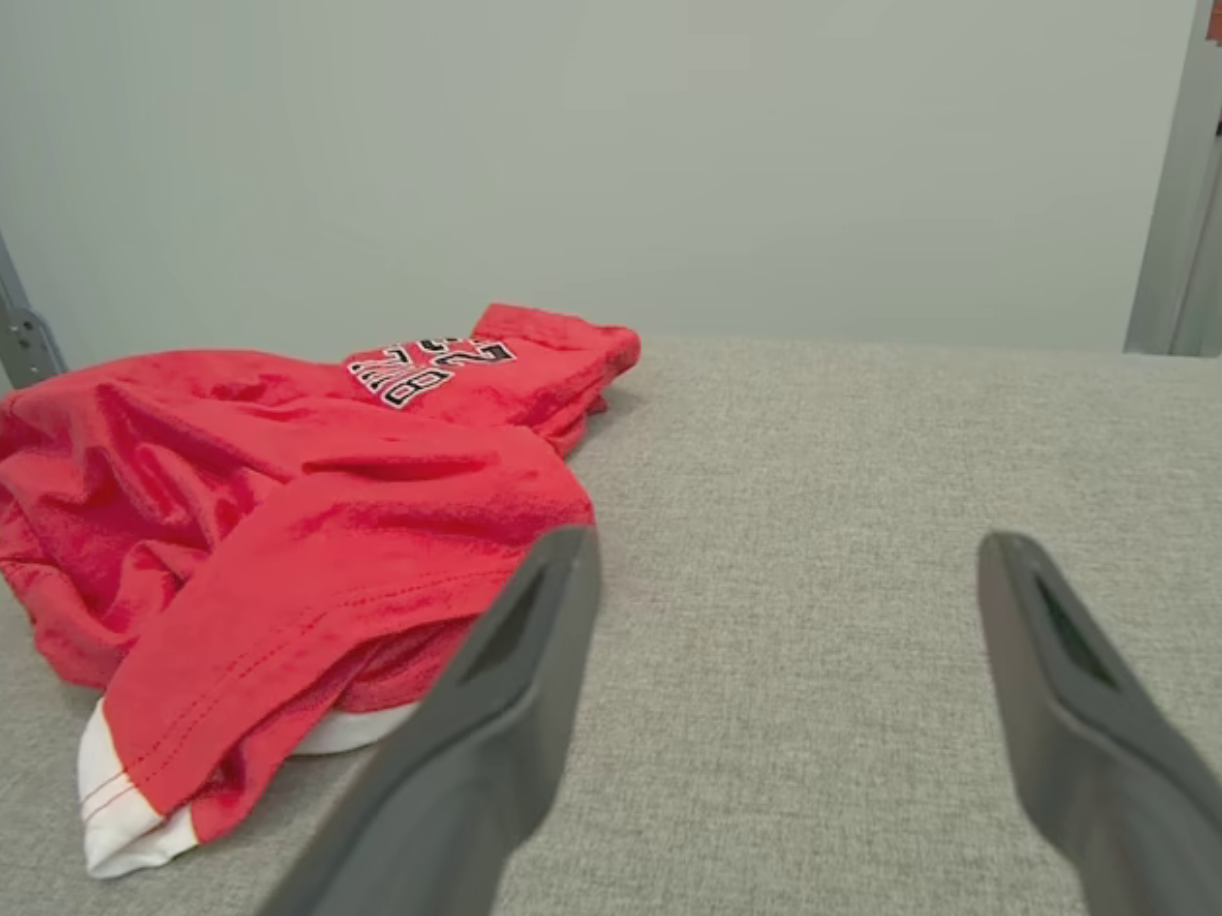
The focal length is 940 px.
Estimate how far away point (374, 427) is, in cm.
29.9
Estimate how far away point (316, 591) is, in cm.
23.6
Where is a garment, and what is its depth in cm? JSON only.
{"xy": [272, 514], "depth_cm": 25.3}
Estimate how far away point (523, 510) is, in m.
0.265
